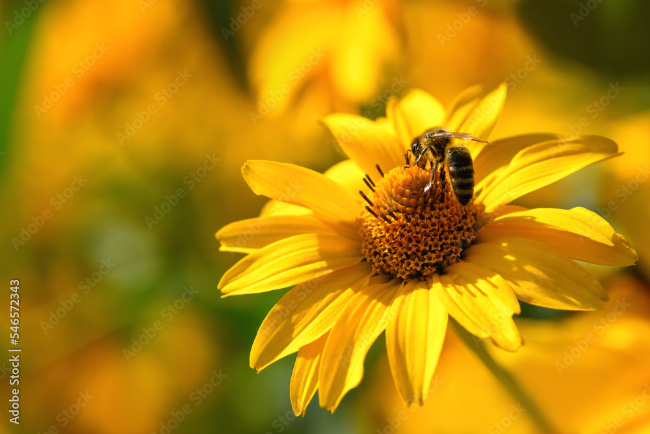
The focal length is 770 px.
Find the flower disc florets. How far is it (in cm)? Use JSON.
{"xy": [415, 224], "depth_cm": 11.6}
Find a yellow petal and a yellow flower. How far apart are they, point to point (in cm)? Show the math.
Yellow petal: at (566, 235), depth ≈ 10.7 cm
Yellow flower: at (411, 248), depth ≈ 11.5 cm
Offset across the image ≈ 2.1 cm
Depth offset = 11.5 − 10.7 = 0.8 cm
Total distance = √(offset across the image² + depth offset²) = √(2.1² + 0.8²) = 2.2 cm
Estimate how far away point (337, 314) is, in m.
0.108
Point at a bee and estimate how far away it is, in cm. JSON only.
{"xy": [447, 156], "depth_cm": 11.2}
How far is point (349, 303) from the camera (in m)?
0.109
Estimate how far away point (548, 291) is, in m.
0.098
